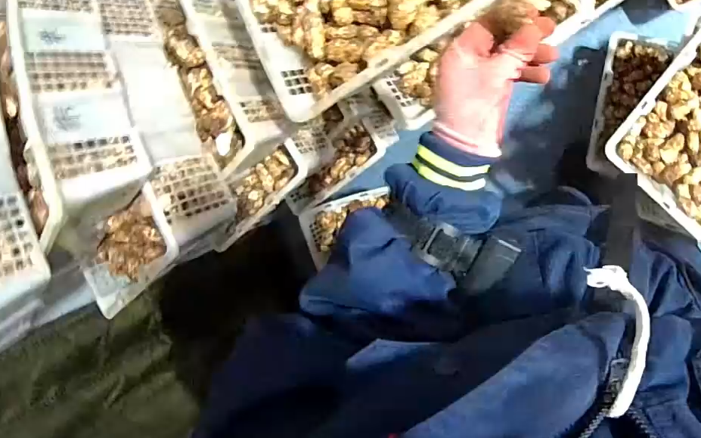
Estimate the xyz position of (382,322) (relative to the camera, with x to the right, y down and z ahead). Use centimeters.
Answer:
(2.2, 7.8, 34.7)

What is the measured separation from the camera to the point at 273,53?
2.041 ft

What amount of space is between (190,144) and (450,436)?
0.595 metres

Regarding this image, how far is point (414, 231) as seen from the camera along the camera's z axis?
36.2 centimetres

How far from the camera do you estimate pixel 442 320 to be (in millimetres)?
349

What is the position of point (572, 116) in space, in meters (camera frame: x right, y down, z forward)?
(0.591, -0.273, 1.127)

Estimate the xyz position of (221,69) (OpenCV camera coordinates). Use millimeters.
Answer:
(-218, -226, 703)

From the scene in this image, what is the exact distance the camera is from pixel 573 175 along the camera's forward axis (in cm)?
121.3

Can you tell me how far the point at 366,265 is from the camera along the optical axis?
0.351m

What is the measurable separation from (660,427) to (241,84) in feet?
2.373

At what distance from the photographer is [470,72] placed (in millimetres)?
340

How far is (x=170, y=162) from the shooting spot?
2.058 ft

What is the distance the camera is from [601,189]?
1.191 meters

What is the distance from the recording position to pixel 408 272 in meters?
0.351
